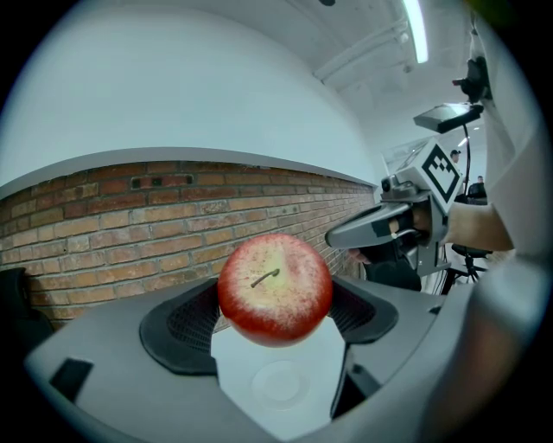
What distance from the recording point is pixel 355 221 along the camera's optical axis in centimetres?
13.6

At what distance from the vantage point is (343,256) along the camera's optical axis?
1.085 metres

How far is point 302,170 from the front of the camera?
2.416 ft

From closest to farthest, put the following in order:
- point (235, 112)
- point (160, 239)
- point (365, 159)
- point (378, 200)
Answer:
1. point (160, 239)
2. point (235, 112)
3. point (365, 159)
4. point (378, 200)

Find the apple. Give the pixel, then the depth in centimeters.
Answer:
(275, 288), 5.8 centimeters

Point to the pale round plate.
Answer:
(279, 385)

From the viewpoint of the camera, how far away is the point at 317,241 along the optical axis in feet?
2.779

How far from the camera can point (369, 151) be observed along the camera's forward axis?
2.213 m

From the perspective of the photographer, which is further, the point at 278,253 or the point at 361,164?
the point at 361,164

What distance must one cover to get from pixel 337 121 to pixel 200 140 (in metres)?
1.461

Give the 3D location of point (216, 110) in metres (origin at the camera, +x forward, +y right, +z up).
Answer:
(0.356, -0.206, 0.381)

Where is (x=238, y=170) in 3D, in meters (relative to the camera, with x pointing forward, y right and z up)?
(0.546, -0.160, 0.211)

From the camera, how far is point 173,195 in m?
0.380

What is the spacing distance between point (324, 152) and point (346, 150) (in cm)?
55.9

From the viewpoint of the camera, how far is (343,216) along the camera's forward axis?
3.805 feet

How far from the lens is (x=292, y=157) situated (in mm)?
574

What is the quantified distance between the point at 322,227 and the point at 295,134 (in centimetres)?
63.0

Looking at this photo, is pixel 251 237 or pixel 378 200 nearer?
pixel 251 237

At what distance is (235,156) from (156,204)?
321 mm
